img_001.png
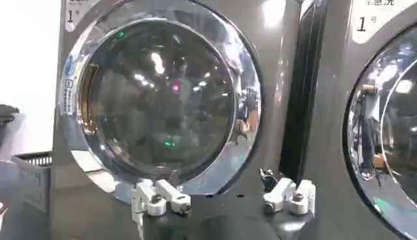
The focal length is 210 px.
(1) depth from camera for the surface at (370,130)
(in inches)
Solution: Roughly 21.0 inches.
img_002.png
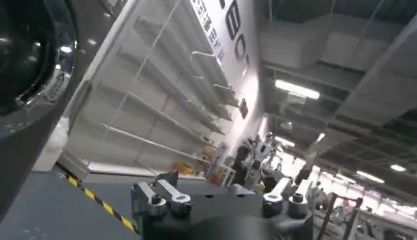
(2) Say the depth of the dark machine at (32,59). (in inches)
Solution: Roughly 27.0 inches.
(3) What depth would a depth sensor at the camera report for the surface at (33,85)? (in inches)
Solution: Roughly 27.3 inches.
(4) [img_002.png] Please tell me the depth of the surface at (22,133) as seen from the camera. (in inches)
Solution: Roughly 29.3 inches.
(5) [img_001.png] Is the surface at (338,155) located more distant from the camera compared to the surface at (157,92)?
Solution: No.
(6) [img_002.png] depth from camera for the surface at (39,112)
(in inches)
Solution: Roughly 28.1 inches.
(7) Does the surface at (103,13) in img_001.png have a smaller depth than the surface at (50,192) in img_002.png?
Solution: Yes.
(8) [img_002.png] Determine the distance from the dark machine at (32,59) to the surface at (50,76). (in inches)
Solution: Roughly 2.8 inches.
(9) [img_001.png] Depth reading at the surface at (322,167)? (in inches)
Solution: Roughly 21.2 inches.
